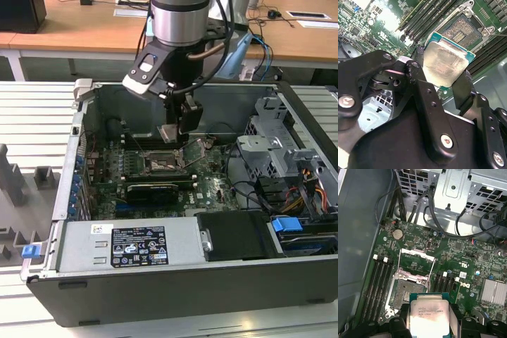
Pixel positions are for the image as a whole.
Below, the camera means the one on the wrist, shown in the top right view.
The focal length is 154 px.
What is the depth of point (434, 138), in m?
0.060
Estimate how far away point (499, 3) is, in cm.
22.3
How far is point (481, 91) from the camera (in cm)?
27.4
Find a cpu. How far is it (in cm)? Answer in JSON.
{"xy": [440, 67], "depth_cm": 14.6}
